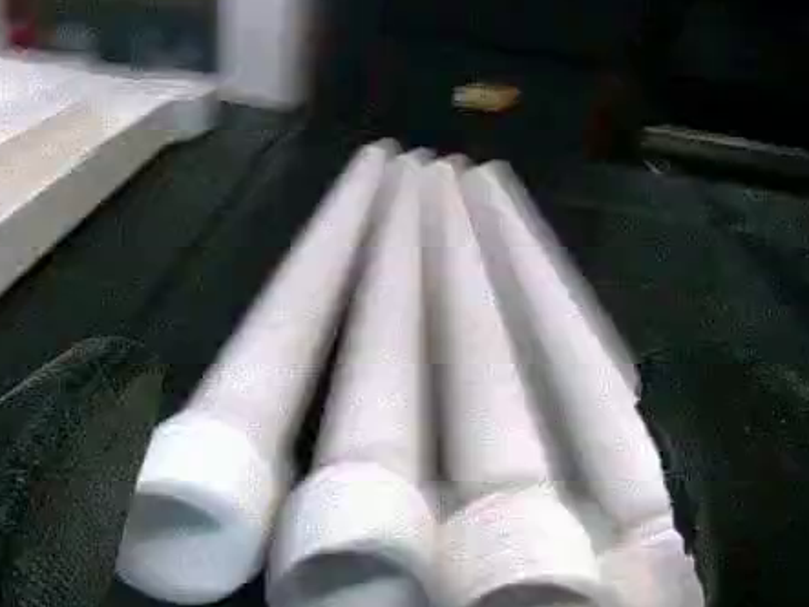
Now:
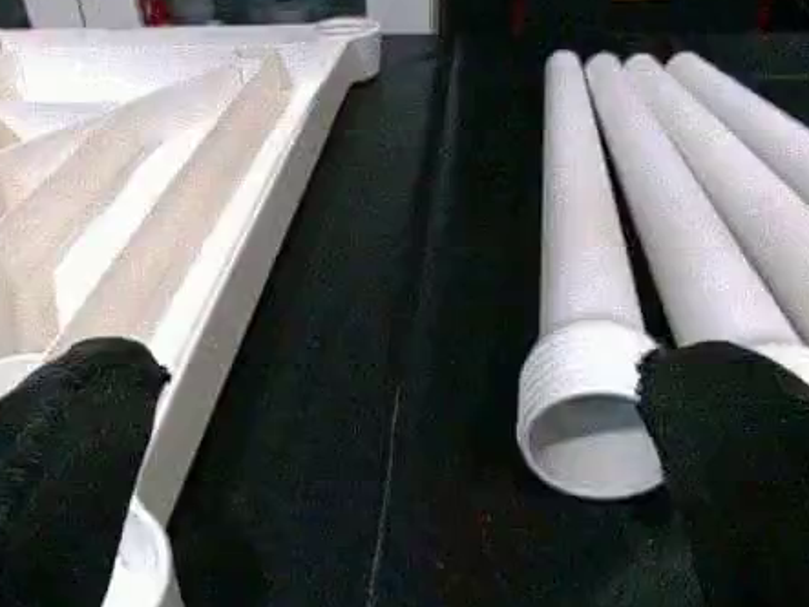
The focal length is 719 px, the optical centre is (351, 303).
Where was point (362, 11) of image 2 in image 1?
[218, 71]
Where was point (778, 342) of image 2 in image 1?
[378, 462]
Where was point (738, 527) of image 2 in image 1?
on the gripper
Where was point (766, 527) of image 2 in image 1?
on the gripper
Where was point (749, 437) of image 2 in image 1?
on the gripper
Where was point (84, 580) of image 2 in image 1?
on the gripper
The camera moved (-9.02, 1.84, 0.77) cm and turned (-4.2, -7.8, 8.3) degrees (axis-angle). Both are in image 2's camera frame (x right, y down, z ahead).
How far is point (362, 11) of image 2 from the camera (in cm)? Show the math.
In image 1: (218, 71)
Lens distortion: small
Corrected for the turn = (218, 71) rotated by (4.2, 7.8, -8.3) degrees = (279, 31)
Shift in x = 279 − 362 = -83 px
Pixels from centre = 279 − 351 = -72 px
Depth = (focal length × move right − pixels from centre × move ahead) / shift = (719 × (-9.02) − (-72) × 0.77) / (-83) = (-6485.38 − (-55.44)) / (-83) = -6429.94 / (-83) = 77.5 cm
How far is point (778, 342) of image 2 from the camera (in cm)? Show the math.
In image 1: (378, 462)
Lens distortion: small
Corrected for the turn = (378, 462) rotated by (4.2, 7.8, -8.3) degrees = (495, 397)
Shift in x = 495 − 778 = -283 px
Pixels from centre = 495 − 351 = 144 px
Depth = (focal length × move right − pixels from centre × move ahead) / shift = (719 × (-9.02) − 144 × 0.77) / (-283) = (-6485.38 − 110.88) / (-283) = -6596.26 / (-283) = 23.3 cm
